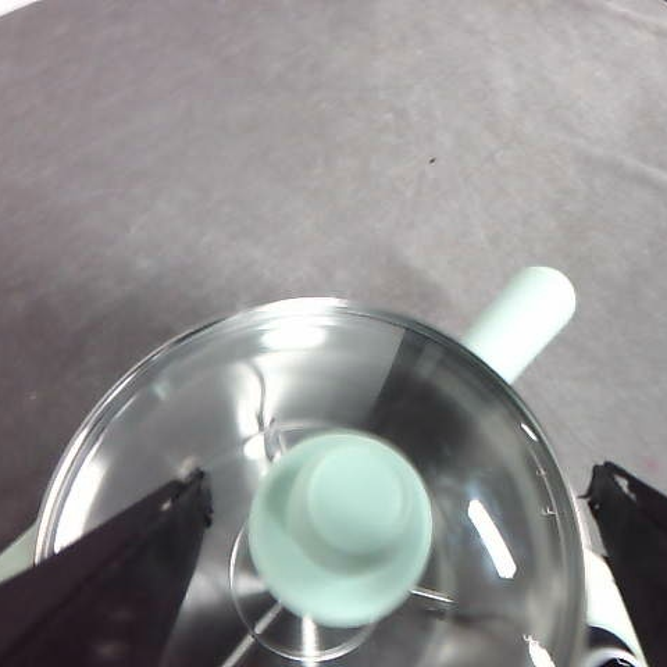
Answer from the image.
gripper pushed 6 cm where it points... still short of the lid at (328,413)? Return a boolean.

True

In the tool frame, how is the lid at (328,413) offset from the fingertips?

2.7 cm to the left / 3.1 cm down / 9.0 cm forward

